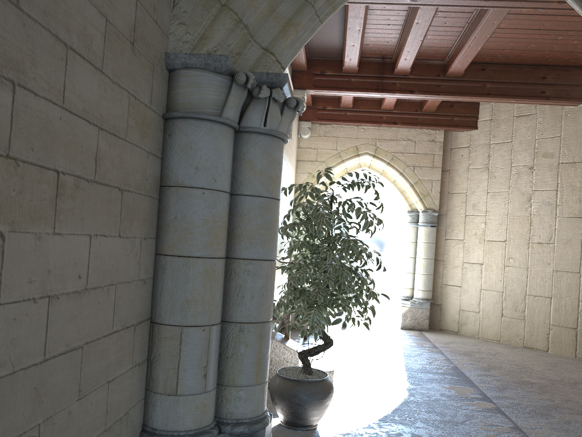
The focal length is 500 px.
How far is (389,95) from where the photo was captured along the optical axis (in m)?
5.89

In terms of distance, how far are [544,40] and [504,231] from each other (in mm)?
2600

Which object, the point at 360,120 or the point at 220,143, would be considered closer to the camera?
the point at 220,143

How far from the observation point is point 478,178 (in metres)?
7.13

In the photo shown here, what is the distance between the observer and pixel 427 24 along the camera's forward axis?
4.47m

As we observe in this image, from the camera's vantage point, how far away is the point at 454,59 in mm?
5315

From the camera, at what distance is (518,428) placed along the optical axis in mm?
3360

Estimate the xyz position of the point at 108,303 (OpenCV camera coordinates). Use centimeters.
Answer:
(-50, 17, 139)

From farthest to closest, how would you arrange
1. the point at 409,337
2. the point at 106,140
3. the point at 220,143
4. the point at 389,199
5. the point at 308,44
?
1. the point at 389,199
2. the point at 409,337
3. the point at 308,44
4. the point at 220,143
5. the point at 106,140

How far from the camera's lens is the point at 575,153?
243 inches

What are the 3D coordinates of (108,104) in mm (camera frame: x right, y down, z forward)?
(-474, -356, 1306)

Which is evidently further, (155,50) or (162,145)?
(162,145)

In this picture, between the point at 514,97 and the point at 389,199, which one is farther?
the point at 389,199

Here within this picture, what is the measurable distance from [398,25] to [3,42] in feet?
15.4

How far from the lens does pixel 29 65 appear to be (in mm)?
968

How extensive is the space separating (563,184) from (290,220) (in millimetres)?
3537

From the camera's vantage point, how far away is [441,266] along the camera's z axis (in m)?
7.50

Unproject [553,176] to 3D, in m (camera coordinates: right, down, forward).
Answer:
(3.32, -0.83, 6.35)

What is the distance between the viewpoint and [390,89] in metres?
5.82

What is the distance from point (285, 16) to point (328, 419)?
2466mm

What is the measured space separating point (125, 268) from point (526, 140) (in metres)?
6.44

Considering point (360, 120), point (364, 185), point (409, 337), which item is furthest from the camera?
point (360, 120)

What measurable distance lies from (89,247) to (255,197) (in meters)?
0.71
